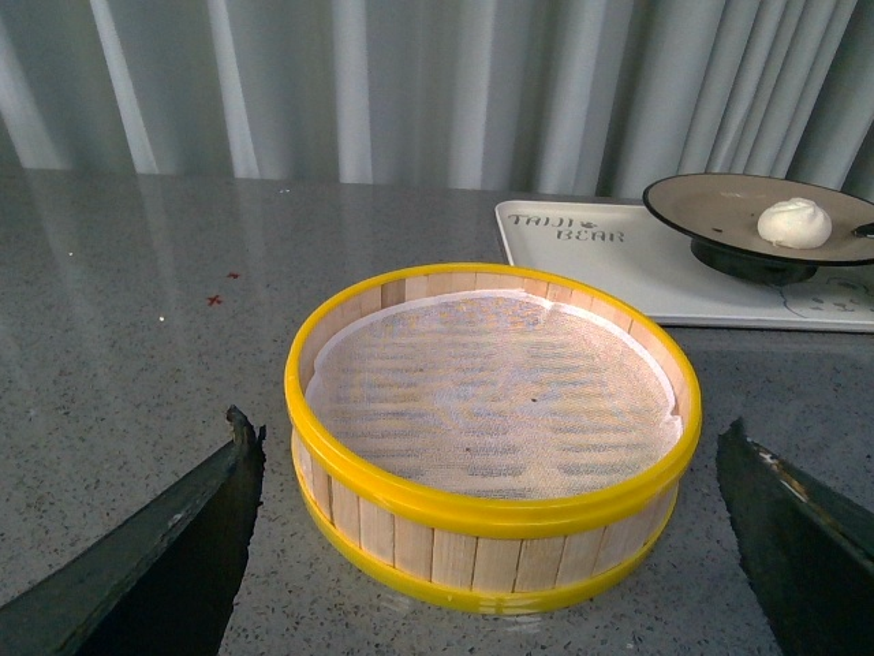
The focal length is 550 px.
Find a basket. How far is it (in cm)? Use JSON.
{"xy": [474, 552], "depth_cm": 21.6}
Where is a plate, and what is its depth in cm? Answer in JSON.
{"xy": [714, 208], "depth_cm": 58.5}
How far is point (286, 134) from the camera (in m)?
0.729
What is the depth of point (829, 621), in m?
0.075
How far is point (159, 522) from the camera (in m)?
0.073
